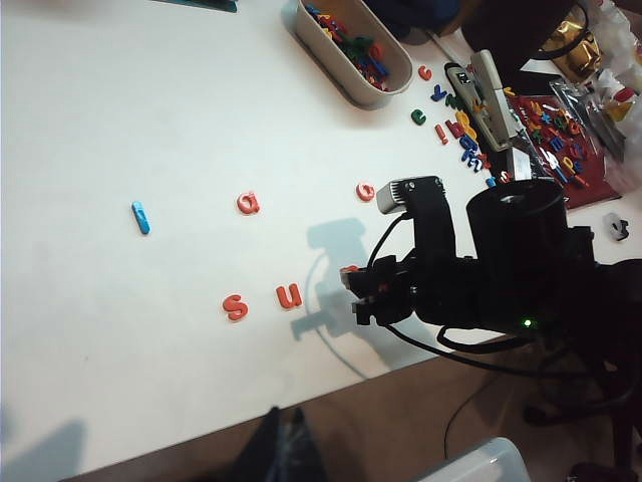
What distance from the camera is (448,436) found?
1420 mm

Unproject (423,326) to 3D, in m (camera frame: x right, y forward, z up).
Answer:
(0.111, 0.537, -0.100)

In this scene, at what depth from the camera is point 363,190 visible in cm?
57.4

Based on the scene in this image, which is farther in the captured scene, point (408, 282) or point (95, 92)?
point (95, 92)

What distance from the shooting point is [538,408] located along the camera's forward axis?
5.359 ft

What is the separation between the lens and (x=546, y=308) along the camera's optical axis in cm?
30.7

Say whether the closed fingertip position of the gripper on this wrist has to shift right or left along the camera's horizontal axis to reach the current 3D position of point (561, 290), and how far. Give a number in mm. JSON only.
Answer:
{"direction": "right", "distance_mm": 160}

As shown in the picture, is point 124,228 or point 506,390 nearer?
point 124,228

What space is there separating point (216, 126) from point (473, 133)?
422mm

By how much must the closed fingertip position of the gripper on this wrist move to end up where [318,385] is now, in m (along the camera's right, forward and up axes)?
(-0.002, 0.354, -0.103)

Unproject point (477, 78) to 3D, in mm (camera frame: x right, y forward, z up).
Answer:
(237, 730, 260)

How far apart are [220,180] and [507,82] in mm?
607

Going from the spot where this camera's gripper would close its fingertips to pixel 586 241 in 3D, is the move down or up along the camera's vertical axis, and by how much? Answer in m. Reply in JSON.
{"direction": "up", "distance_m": 0.038}

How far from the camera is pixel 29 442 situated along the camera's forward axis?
0.329 metres

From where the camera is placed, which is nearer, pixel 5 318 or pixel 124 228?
pixel 5 318

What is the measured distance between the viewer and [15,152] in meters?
0.398

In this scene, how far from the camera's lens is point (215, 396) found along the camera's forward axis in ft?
1.314

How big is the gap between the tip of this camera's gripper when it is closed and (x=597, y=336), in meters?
0.260

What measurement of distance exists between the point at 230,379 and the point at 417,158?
1.319 feet

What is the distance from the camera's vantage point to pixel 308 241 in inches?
19.97

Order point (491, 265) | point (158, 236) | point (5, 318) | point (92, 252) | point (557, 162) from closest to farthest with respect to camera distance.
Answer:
point (491, 265), point (5, 318), point (92, 252), point (158, 236), point (557, 162)

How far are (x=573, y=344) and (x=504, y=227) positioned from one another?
91mm

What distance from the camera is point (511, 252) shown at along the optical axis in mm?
297

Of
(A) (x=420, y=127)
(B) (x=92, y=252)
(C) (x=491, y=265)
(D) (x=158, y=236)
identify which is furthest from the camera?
(A) (x=420, y=127)

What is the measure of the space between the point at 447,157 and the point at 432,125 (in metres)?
0.056

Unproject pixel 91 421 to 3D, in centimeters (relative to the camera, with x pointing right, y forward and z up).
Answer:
(-18.3, 35.2, -13.8)

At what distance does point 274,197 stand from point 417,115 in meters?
0.290
